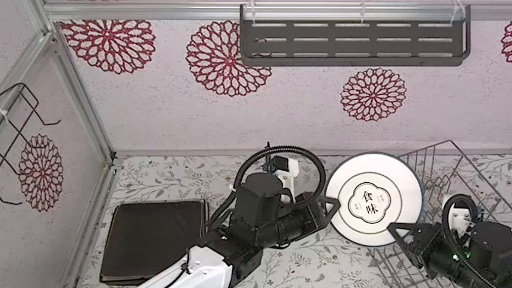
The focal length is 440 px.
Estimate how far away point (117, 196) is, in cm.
114.4
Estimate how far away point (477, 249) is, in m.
0.627
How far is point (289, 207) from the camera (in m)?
0.736
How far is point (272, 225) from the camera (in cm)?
69.6
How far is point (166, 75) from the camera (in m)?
1.082
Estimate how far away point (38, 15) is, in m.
0.922
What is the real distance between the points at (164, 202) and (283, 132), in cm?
37.1
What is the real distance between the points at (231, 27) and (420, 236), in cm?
61.9
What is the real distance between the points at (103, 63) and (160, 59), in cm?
14.0
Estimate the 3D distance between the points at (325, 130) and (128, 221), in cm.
56.6
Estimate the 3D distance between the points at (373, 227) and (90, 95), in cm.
79.6
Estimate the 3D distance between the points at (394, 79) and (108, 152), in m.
0.804
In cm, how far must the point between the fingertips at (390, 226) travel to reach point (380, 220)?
2.1
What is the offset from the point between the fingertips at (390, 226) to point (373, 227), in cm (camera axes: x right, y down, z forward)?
-2.9, 0.1, 0.5
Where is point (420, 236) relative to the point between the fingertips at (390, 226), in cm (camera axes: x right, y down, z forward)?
3.8, 1.1, -6.2
